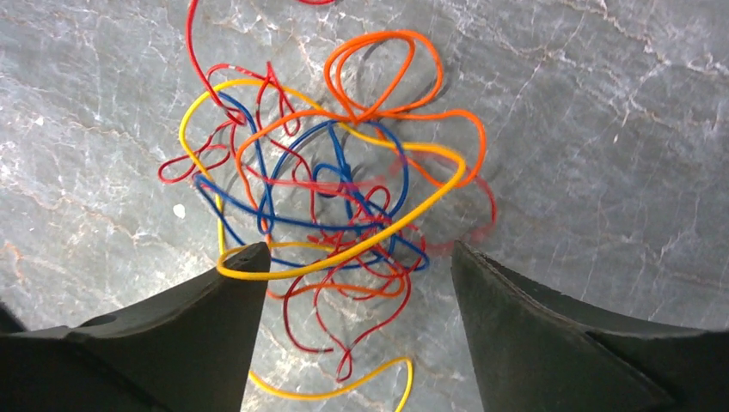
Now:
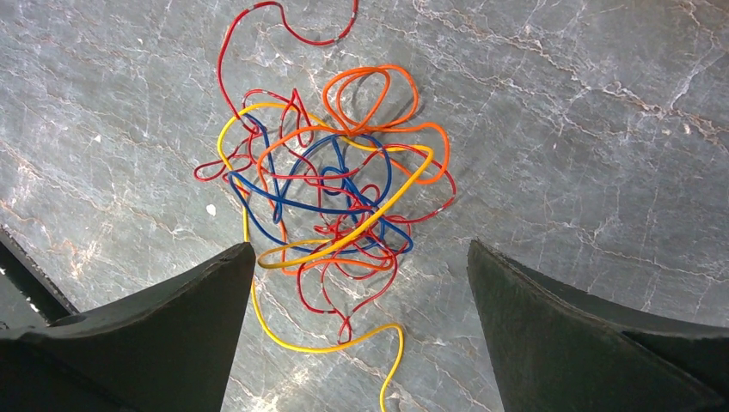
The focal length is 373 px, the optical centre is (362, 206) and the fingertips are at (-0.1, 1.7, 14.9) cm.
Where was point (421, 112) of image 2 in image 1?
[444, 94]
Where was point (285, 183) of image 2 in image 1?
[269, 181]
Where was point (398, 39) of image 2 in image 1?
out of view
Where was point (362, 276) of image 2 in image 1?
[364, 297]
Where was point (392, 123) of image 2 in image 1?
[405, 107]
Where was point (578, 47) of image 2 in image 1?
[656, 8]
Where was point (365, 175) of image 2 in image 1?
[370, 172]
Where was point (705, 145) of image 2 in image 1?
out of view
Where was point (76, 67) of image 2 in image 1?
[9, 31]
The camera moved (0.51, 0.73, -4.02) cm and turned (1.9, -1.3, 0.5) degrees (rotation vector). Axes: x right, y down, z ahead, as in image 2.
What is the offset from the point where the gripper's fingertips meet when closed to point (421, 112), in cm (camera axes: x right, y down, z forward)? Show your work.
Match in image 1: (444, 94)
Lens distortion: small
Without the rotation = (444, 94) rotated by (-1.9, 1.3, -0.5) degrees = (451, 106)
Shift in x = 451 - 421 = 30 px
Pixels from centre = 451 - 362 = 89 px
Depth = (focal length * move right - pixels from centre * move ahead) / shift = (373 * 0.51 - 89 * (-4.02)) / 30 = (190.23 - (-357.78)) / 30 = 548.01 / 30 = 18.3 cm
Right of the camera = (x - centre x) * depth / focal length = (421 - 362) * 18.3 / 373 = 2.9 cm
Down from the camera = (y - centre y) * depth / focal length = (112 - 206) * 18.3 / 373 = -4.6 cm
From the fingertips = (right, down, depth) - fingertips = (2.9, -4.6, 18.3) - (-0.1, 1.7, 14.9) = (3.0, -6.3, 3.4) cm
Between the fingers? no
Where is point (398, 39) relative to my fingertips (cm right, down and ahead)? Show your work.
Match in image 1: out of view, so can't triangulate
Depth by eye ≈ 18.4 cm
Right of the camera = (x - centre x) * depth / focal length = (398 - 362) * 18.4 / 373 = 1.8 cm
Down from the camera = (y - centre y) * depth / focal length = (39 - 206) * 18.4 / 373 = -8.2 cm
From the fingertips = (right, down, depth) - fingertips = (1.8, -8.2, 18.4) - (-0.1, 1.7, 14.9) = (1.9, -9.9, 3.5) cm
Between the fingers? no
